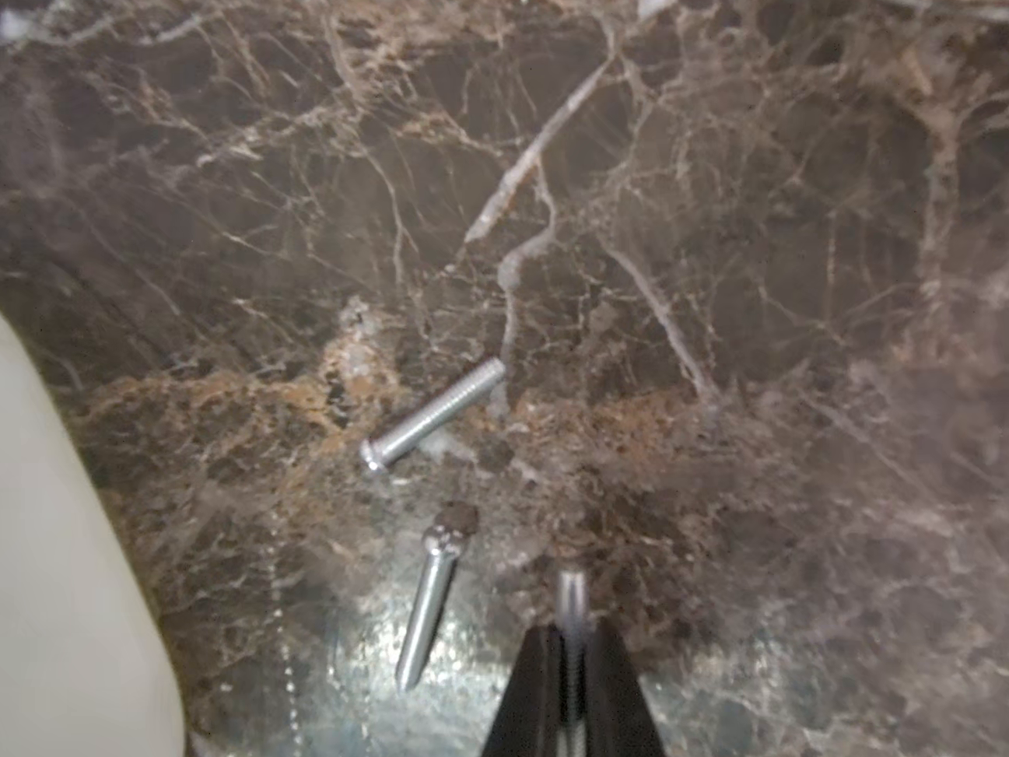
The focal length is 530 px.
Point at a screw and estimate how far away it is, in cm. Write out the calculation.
Location: (379, 452)
Endpoints: (364, 461), (505, 367)
Size in the image = √((505 - 364)² + (461 - 367)²) = 169 px
Physical size ≈ 3.4 cm
Depth = focal length · physical size / size in the image = 530 · 3.4 / 169 = 10.7 cm
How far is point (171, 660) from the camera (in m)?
0.118
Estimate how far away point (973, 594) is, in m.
0.110
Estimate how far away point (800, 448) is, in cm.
11.0
